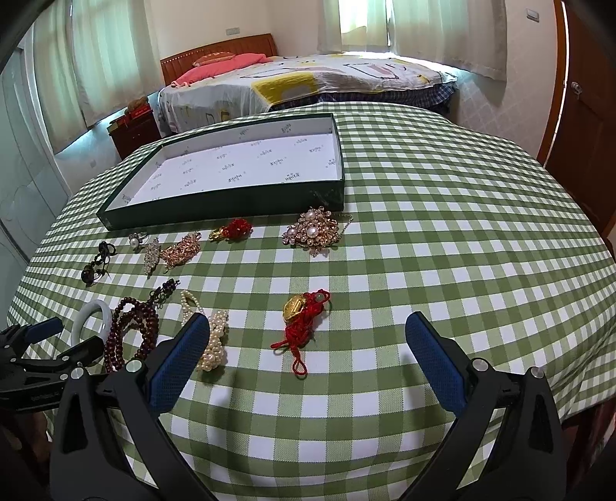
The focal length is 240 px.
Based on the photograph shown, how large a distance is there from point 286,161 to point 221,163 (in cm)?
10.4

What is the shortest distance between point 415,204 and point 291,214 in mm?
127

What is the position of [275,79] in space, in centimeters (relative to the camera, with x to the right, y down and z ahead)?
(-9.6, -50.0, 56.9)

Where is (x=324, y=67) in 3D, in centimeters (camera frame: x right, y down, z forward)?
(6.8, -76.7, 79.0)

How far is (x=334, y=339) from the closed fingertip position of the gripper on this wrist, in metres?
0.030

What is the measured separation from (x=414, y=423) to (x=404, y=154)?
31.5 centimetres

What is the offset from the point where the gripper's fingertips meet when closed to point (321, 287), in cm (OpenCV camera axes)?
(0.8, -0.8, 4.2)

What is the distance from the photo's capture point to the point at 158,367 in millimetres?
64

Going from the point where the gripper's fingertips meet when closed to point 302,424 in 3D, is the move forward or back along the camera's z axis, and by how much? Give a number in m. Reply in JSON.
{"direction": "back", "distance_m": 0.023}

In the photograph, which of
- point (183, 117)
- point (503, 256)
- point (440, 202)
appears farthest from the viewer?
point (183, 117)

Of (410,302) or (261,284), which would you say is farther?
(261,284)

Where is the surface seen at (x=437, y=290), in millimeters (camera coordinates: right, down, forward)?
(96, 31, 156)

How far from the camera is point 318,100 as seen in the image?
0.670 metres

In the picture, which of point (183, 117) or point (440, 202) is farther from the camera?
point (183, 117)

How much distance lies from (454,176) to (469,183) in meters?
0.023

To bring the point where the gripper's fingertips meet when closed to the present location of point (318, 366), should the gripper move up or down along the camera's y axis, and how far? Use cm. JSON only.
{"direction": "down", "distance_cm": 3.5}

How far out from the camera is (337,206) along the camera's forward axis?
218 mm

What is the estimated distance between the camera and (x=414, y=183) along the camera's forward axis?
249 millimetres

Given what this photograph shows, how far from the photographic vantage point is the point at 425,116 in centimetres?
47.6

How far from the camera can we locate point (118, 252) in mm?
223

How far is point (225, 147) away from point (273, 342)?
0.344 m

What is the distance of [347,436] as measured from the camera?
0.325 ft

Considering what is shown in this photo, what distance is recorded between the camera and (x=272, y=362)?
0.135 metres

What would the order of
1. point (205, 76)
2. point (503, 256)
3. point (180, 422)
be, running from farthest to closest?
point (205, 76), point (503, 256), point (180, 422)

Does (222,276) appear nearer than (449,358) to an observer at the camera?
No

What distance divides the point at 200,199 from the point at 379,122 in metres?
0.344

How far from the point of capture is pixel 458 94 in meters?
1.136
